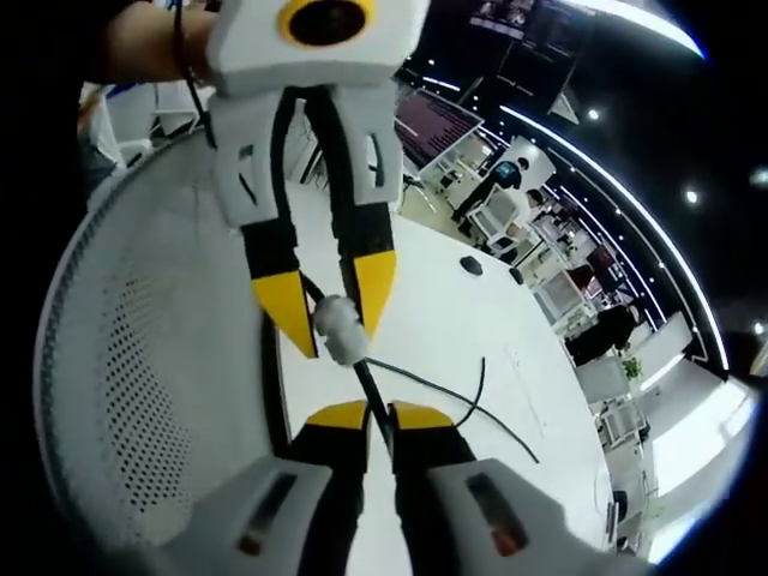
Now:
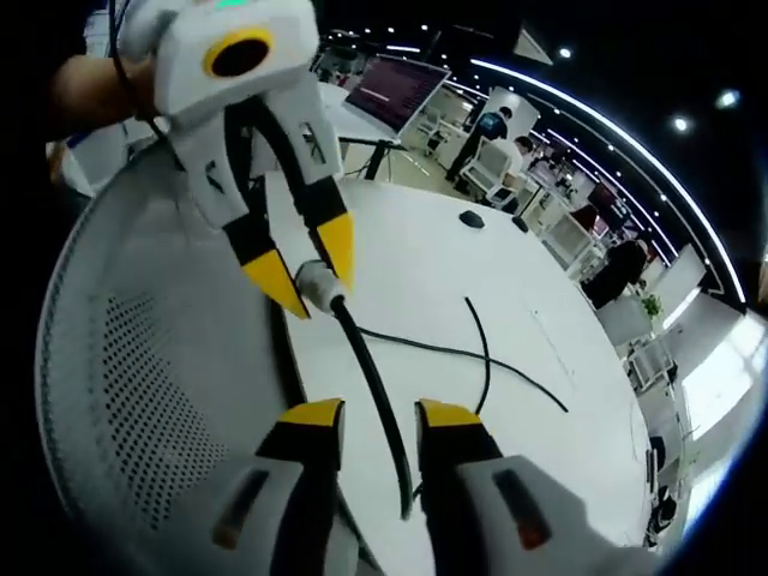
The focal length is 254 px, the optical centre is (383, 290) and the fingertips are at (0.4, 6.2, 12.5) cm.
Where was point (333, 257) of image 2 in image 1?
[364, 299]
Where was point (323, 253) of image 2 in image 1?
[352, 291]
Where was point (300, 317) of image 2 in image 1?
[306, 354]
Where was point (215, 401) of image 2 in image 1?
[202, 410]
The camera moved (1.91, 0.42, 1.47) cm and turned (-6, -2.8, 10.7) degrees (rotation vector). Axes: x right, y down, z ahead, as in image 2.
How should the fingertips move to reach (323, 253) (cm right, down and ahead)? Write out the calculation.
In image 1: (352, 291)
Lens distortion: small
Corrected for the turn = (352, 291) rotated by (6, 2.8, -10.7) degrees = (363, 269)
Shift in x = 363 - 323 = 40 px
Pixels from centre = 363 - 383 = -20 px
Depth = (focal length × move right - pixels from centre × move ahead) / shift = (254 × 1.91 - (-20) × 1.47) / 40 = (485.14 - (-29.4)) / 40 = 514.54 / 40 = 12.9 cm
Right of the camera = (x - centre x) × depth / focal length = (323 - 383) × 12.9 / 254 = -3.0 cm
Down from the camera = (y - centre y) × depth / focal length = (253 - 290) × 12.9 / 254 = -1.9 cm
From the fingertips = (right, down, depth) - fingertips = (-3.0, -1.9, 12.9) - (0.4, 6.2, 12.5) = (-3.4, -8.1, 0.4) cm
Between the fingers? no
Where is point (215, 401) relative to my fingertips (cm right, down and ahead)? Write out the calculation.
In image 1: (202, 410)
Lens distortion: too large to triangulate
Depth by eye ≈ 20.9 cm
Right of the camera ≈ -18.0 cm
Down from the camera ≈ 11.8 cm
From the fingertips = (right, down, depth) - fingertips = (-18.0, 11.8, 20.9) - (0.4, 6.2, 12.5) = (-18.4, 5.6, 8.4) cm
Between the fingers? no
